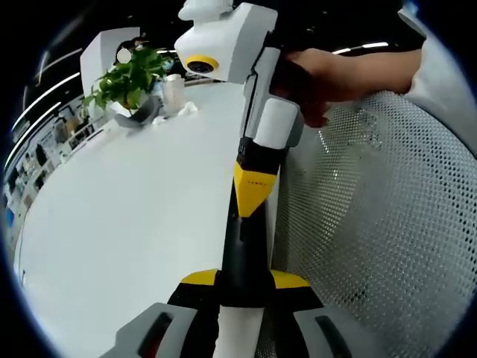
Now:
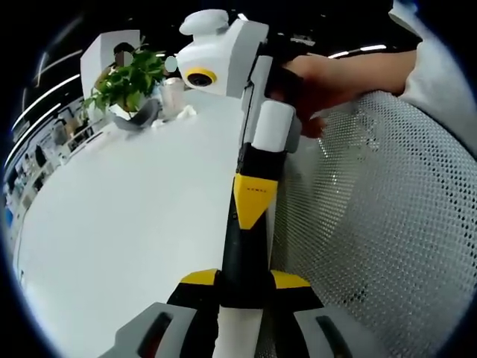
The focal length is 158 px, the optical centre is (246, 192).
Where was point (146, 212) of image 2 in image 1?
[147, 210]
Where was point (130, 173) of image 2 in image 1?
[131, 170]
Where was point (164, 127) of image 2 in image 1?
[165, 124]
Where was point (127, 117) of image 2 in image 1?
[128, 114]
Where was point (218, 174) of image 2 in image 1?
[219, 172]
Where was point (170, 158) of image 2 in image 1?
[171, 155]
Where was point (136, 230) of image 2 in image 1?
[137, 229]
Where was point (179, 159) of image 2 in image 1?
[181, 156]
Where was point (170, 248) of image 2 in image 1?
[171, 247]
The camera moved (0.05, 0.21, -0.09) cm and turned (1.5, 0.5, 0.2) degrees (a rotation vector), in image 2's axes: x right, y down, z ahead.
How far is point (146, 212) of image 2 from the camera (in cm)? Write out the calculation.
Same point in image 1: (147, 210)
Lens distortion: too large to triangulate
Depth ≈ 16.9 cm
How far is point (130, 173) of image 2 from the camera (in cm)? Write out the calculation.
Same point in image 1: (131, 170)
Lens distortion: too large to triangulate
Depth ≈ 23.5 cm
